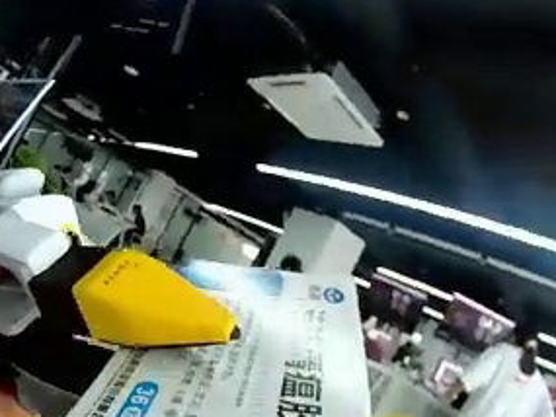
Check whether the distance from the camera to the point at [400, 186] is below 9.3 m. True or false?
True.
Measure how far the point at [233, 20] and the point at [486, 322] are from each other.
It comes to 3.08 m.
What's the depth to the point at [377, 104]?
The depth is 3.35 m.
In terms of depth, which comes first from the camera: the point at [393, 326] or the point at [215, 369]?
The point at [215, 369] is closer to the camera.
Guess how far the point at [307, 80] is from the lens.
3.13 m.
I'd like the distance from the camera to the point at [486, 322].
Looks like 2.83 m.
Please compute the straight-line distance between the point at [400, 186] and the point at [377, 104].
Estimated: 1.30 m.
